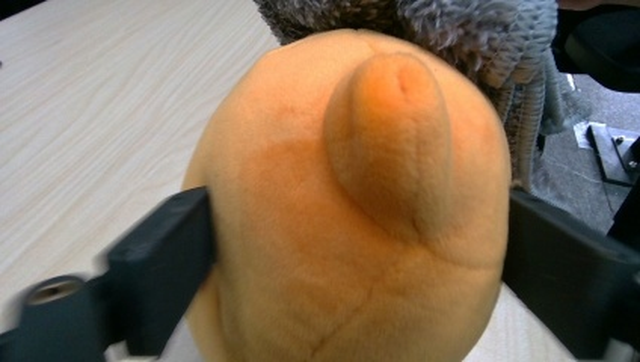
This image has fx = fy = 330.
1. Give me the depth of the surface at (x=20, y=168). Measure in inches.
About 9.2 in.
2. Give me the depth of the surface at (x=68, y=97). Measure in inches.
About 11.4 in.
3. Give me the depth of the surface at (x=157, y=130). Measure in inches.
About 10.1 in.
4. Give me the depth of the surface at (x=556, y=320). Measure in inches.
About 2.7 in.
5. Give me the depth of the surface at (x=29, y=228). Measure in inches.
About 7.8 in.
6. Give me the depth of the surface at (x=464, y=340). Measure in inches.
About 2.8 in.
